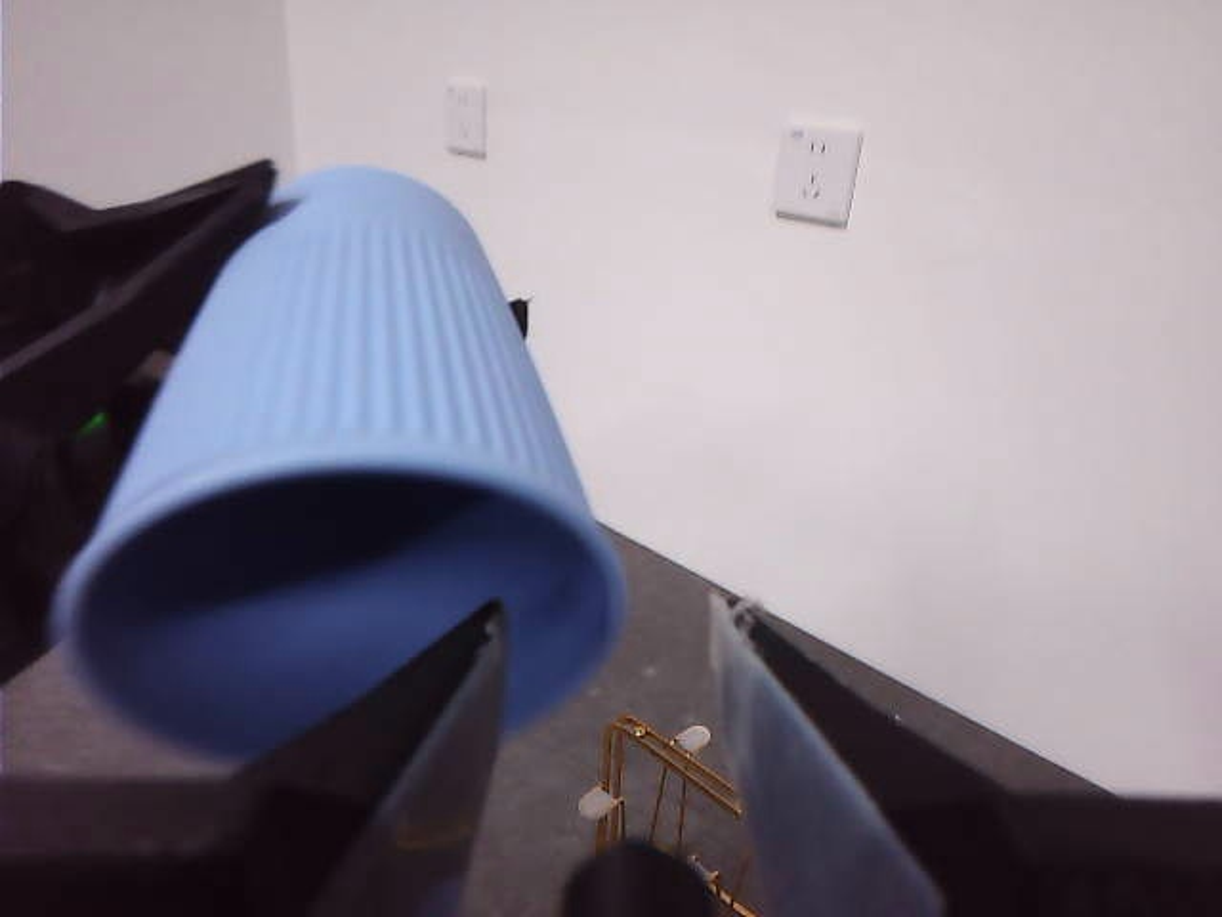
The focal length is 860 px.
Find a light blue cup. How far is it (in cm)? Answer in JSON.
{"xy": [205, 602], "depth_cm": 14.7}
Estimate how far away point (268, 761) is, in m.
0.08
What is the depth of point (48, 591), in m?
0.19
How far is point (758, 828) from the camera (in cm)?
11.1
